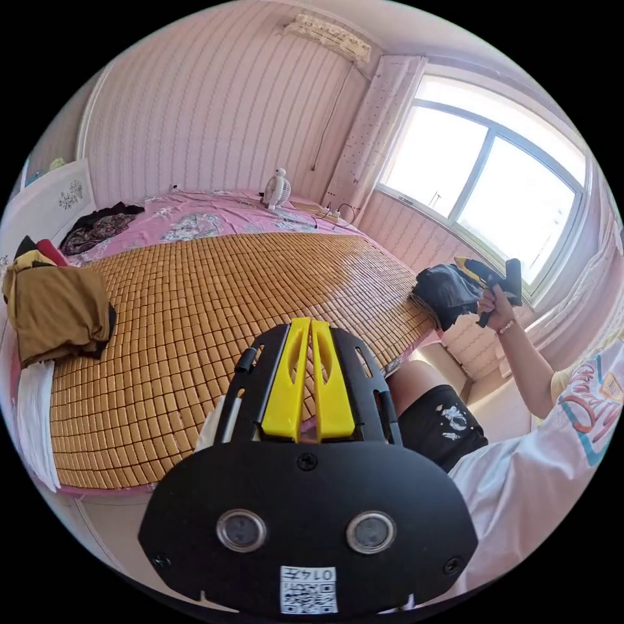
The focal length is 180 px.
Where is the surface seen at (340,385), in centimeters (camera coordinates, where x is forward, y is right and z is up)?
(7.7, 1.1, -3.0)

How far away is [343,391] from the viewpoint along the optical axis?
75 millimetres

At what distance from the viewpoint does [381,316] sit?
2.185 feet

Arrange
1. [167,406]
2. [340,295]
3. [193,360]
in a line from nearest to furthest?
1. [167,406]
2. [193,360]
3. [340,295]

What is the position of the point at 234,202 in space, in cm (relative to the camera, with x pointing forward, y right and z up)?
(115.2, -60.9, 87.1)

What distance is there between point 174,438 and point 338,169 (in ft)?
8.515

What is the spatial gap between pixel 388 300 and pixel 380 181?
1.790 metres

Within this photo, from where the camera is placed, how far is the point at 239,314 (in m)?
0.481

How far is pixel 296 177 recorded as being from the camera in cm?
171.5

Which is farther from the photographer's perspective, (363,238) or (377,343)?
(363,238)

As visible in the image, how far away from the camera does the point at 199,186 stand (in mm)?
1270

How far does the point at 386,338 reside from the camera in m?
0.586

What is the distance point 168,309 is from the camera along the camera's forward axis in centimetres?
41.0

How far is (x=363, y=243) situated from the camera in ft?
3.972

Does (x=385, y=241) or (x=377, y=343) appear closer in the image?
(x=377, y=343)

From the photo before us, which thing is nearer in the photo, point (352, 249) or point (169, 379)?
point (169, 379)

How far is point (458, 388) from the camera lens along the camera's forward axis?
4.160 ft

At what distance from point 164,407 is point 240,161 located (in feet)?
6.612

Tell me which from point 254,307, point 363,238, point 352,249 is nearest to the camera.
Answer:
point 254,307

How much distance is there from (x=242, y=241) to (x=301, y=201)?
122.3 centimetres

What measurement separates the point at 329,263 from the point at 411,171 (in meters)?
1.740

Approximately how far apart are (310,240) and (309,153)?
4.888ft

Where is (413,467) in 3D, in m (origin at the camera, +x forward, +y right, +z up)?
(0.041, 0.032, -0.048)
